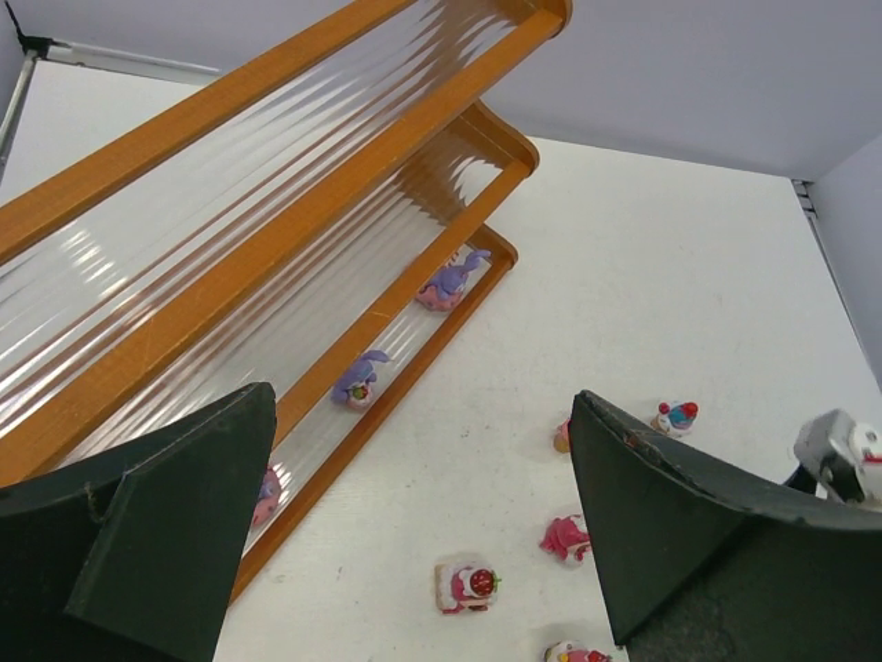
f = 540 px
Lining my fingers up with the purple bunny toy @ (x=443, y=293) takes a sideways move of 0.5 centimeters right.
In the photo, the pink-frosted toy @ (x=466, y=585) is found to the right of the gripper.
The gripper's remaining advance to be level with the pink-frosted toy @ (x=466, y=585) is 4.5 centimeters.
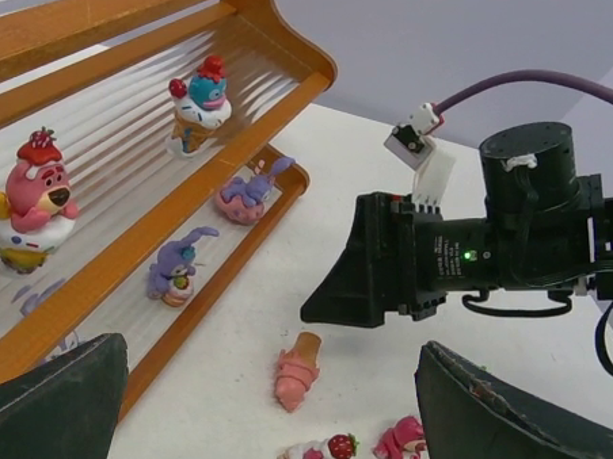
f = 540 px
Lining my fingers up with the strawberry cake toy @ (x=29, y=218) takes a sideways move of 11.7 centimeters left.
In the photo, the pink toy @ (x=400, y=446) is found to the right of the gripper.
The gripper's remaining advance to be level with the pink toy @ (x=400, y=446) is 11.9 centimeters.
